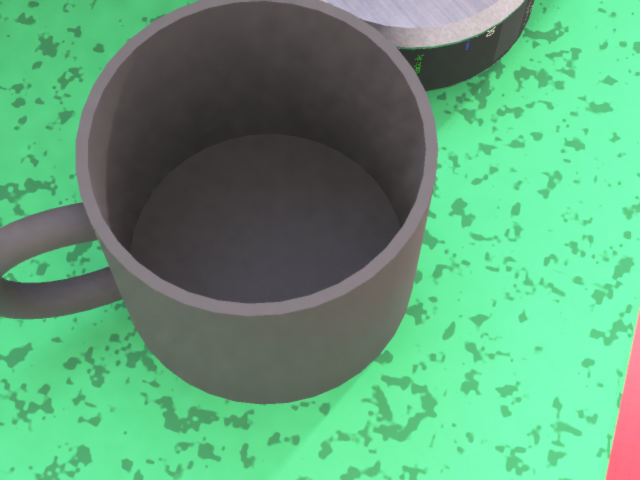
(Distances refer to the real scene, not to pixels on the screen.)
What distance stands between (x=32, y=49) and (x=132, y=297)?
0.12 m

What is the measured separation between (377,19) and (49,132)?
10.9 cm

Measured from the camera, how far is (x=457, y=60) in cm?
36.9

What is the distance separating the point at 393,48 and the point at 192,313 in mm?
83

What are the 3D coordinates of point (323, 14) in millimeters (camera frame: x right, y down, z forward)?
(1, -57, 313)

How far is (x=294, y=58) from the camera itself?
337 millimetres

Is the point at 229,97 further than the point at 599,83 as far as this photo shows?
No

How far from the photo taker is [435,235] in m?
0.37

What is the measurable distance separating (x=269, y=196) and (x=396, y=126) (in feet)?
0.19

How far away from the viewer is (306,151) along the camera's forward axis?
378 mm

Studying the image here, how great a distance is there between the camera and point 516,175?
0.38 metres

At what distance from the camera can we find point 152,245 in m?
0.37

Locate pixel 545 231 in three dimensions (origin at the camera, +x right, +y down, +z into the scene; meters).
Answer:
(0.068, -0.003, 0.372)

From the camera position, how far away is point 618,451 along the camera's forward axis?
49.63 inches

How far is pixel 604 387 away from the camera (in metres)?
0.35

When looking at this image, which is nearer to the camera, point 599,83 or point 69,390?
point 69,390
